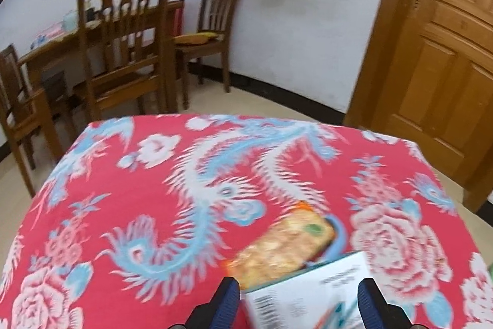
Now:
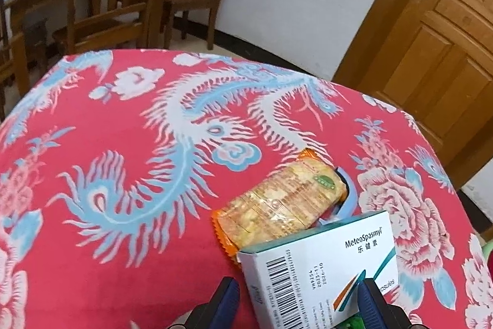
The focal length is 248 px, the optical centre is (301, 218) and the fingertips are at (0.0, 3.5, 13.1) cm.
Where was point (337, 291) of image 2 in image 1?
[317, 318]
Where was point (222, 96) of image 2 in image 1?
[231, 157]
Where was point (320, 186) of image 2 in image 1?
[309, 234]
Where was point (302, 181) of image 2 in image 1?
[294, 232]
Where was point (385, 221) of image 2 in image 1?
[362, 259]
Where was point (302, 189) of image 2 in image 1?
[294, 238]
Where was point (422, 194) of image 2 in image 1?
[419, 222]
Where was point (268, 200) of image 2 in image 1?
[266, 250]
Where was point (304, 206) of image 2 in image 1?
[295, 253]
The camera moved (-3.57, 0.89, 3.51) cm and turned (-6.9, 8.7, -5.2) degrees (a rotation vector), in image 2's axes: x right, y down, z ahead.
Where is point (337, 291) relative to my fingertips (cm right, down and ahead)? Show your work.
Match in image 1: (317, 318)
Lens distortion: small
Corrected for the turn = (317, 318) rotated by (6.9, -8.7, 5.2) degrees = (272, 284)
Parallax in x = 272 - 337 = -65 px
Pixels from centre = 272 - 301 = -29 px
Depth = (focal length * move right - pixels from centre * move ahead) / parallax = (248 * (-3.57) - (-29) * 3.51) / (-65) = (-885.36 - (-101.79)) / (-65) = -783.57 / (-65) = 12.1 cm
Right of the camera ≈ 1.9 cm
Down from the camera ≈ 3.7 cm
From the fingertips = (right, down, depth) - fingertips = (1.9, 3.7, 12.1) - (0.0, 3.5, 13.1) = (1.9, 0.2, -1.0) cm
Would closing now pinch that exact spot? yes
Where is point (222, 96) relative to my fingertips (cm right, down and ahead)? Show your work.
Match in image 1: (231, 157)
Lens distortion: too large to triangulate
Depth by eye ≈ 21.4 cm
Right of the camera ≈ -7.7 cm
Down from the camera ≈ -12.0 cm
From the fingertips = (right, down, depth) - fingertips = (-7.7, -12.0, 21.4) - (0.0, 3.5, 13.1) = (-7.7, -15.5, 8.3) cm
Would closing now pinch that exact spot? no
